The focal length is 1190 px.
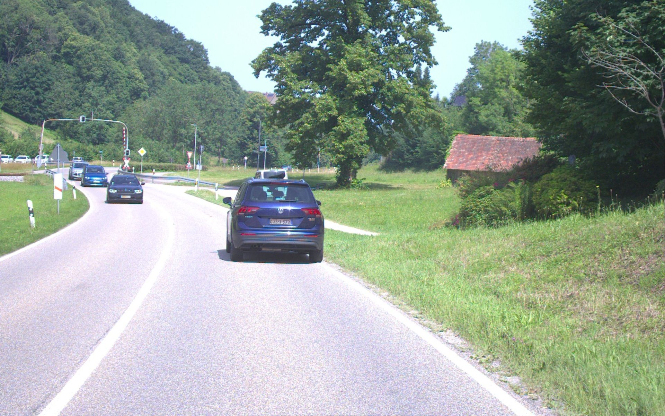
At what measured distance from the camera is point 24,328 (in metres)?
12.4

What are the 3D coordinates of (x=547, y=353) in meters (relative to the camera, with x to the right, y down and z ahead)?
(1.89, 1.29, 10.32)

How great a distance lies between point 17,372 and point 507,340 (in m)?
4.55

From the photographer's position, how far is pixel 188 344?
37.3 feet

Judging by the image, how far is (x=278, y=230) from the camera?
21926mm

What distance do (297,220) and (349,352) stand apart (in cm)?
1121

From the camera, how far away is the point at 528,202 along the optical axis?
96.5 ft

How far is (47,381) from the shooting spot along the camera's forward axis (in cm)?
915

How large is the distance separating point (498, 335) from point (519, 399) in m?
3.20

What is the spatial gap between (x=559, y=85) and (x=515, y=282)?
16.3 metres

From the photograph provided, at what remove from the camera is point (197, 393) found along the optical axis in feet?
28.4

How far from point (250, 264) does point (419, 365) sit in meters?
12.4

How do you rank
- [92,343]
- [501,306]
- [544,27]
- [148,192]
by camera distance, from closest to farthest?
[92,343] → [501,306] → [544,27] → [148,192]

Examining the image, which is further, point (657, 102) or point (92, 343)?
point (657, 102)

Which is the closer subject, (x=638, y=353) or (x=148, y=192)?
(x=638, y=353)

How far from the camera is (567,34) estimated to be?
2921cm

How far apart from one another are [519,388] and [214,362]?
105 inches

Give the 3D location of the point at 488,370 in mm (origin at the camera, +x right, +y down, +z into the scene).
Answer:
(1339, 1404, 10057)

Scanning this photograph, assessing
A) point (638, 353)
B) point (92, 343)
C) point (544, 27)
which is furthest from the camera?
point (544, 27)

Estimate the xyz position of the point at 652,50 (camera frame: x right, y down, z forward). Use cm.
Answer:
(704, -333, 2596)

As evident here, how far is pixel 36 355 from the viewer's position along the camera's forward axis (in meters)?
10.5

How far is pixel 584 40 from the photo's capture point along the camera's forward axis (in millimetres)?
27540

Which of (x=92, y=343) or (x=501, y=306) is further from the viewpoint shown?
(x=501, y=306)
